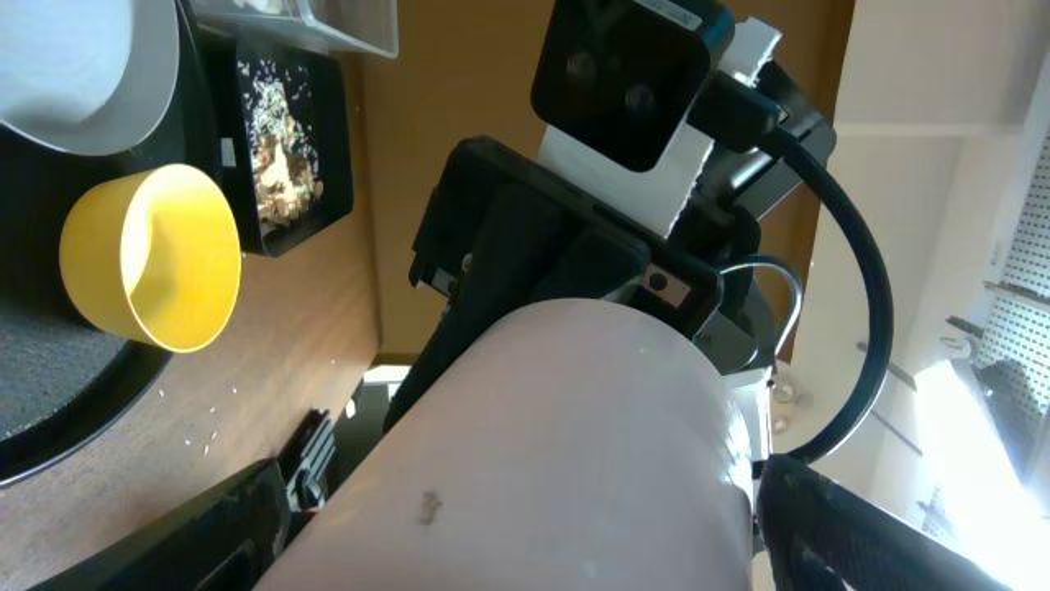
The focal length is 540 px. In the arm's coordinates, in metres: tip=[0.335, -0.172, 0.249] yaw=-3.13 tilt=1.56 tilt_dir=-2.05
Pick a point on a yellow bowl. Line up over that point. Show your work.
Yellow bowl: at (151, 245)
Going straight down, the gripper lands at: (521, 485)
Offset right in the image ≈ 0.176 m, ignoring height (the point only appears left of the landing spot because of the viewpoint)
Offset up in the image ≈ 0.215 m
Image right, in the arm's axes = (cos(yaw), sin(yaw)) = (cos(-3.13), sin(-3.13)) = (-1.000, -0.012)
Image up, in the arm's axes = (-sin(yaw), cos(yaw)) = (0.012, -1.000)
Move = offset right · image right + offset up · image up = 0.176 · (-1.000, -0.012) + 0.215 · (0.012, -1.000) = (-0.173, -0.217) m
New position = tip + move = (0.335, -0.172) + (-0.173, -0.217) = (0.162, -0.389) m
Length of the move = √((-0.173)² + (-0.217)²) = 0.278 m
Lined up before moving (within 0.02 m)? 0.278 ≥ 0.02, so no
